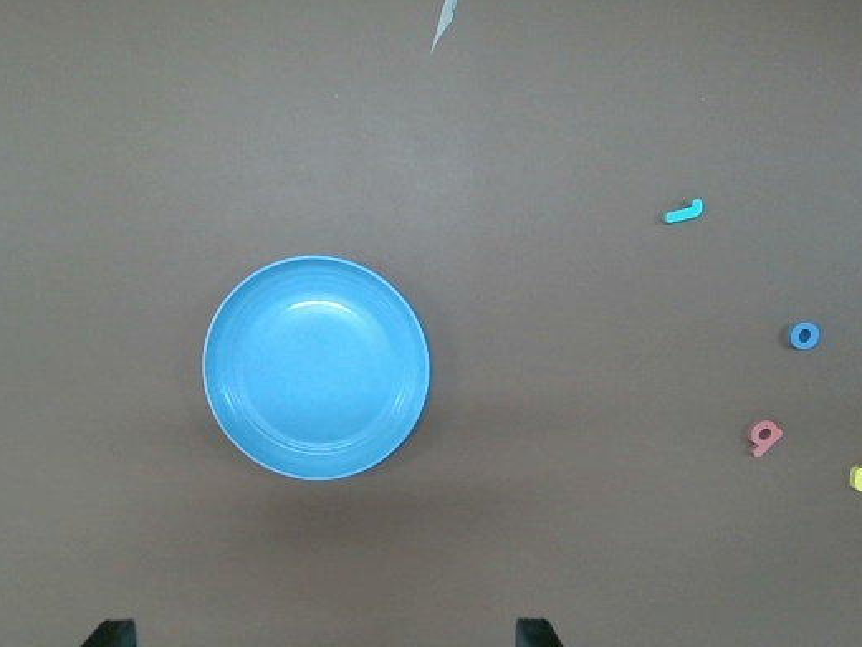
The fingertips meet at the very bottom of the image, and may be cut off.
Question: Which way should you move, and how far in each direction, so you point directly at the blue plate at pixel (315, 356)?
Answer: Left: 39 mm, up: 55 mm.

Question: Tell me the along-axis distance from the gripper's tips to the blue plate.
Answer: 416 mm.

